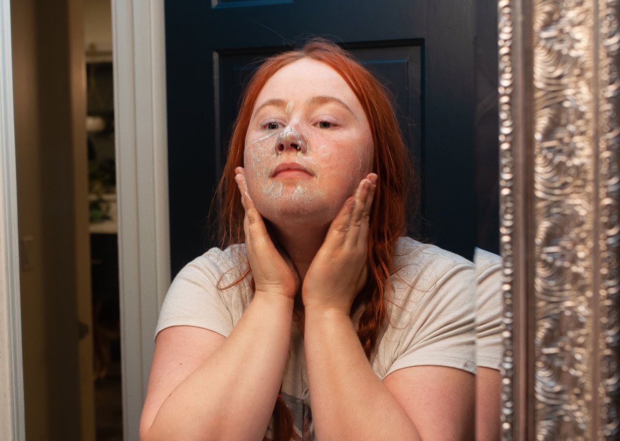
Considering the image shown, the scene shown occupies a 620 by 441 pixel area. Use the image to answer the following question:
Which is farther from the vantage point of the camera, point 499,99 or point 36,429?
point 36,429

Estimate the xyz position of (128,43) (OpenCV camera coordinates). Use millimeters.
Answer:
(-374, -364, 1196)

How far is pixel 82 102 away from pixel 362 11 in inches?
38.5

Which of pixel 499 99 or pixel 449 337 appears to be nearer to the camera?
pixel 499 99

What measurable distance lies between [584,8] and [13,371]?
103 centimetres

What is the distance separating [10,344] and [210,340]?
0.48 meters

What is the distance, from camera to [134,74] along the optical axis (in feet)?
3.93

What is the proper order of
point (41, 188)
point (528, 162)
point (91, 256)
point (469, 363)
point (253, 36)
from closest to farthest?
point (528, 162) → point (469, 363) → point (253, 36) → point (41, 188) → point (91, 256)

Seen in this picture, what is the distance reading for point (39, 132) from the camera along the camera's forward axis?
1.46 meters

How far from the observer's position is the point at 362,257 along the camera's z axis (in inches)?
28.8

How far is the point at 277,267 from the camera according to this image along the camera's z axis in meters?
0.74

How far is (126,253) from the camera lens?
121 cm

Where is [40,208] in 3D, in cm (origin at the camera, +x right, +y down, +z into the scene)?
(-66, -3, 142)

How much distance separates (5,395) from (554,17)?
1.04 metres

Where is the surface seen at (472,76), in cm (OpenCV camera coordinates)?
(29, -26, 105)

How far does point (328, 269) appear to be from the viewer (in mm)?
712

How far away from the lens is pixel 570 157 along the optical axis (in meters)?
0.48

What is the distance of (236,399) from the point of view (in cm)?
67

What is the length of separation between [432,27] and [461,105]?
0.52 feet

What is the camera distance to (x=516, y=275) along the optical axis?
0.50 m

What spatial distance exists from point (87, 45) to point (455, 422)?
12.3ft

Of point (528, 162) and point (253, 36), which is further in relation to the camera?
point (253, 36)

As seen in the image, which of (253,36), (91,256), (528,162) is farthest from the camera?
(91,256)
